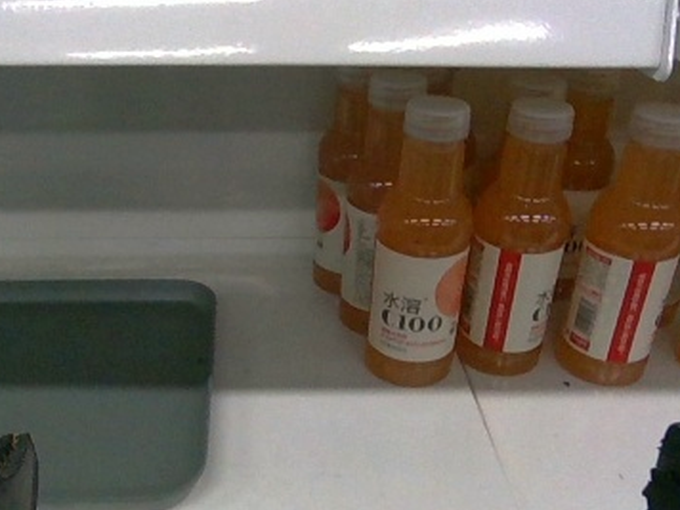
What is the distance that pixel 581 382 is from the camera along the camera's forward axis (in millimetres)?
564

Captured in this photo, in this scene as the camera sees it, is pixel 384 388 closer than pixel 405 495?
No

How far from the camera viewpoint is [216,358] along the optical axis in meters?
0.559

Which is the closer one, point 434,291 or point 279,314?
point 434,291

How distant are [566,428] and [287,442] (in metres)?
0.186

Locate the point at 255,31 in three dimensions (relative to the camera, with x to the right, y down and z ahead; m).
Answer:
(-0.032, -0.084, 0.286)

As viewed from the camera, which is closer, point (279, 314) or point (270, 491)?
point (270, 491)

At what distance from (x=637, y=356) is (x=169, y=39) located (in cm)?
41.9

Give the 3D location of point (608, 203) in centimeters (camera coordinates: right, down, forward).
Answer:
(17.7, -3.4, 53.0)

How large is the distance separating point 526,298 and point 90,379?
308mm

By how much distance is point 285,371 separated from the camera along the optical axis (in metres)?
0.552

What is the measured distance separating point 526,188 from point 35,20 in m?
0.338

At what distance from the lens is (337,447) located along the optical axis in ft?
1.589

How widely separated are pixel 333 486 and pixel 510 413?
5.68 inches

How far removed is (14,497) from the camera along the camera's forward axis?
8.9cm

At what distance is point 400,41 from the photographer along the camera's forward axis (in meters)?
0.295

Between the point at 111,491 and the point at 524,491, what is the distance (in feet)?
0.803

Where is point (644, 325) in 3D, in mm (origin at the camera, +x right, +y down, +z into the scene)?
(209, 49, 548)

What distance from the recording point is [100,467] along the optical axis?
442 mm

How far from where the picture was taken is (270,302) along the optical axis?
2.070 feet

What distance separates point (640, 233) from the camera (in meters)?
0.519
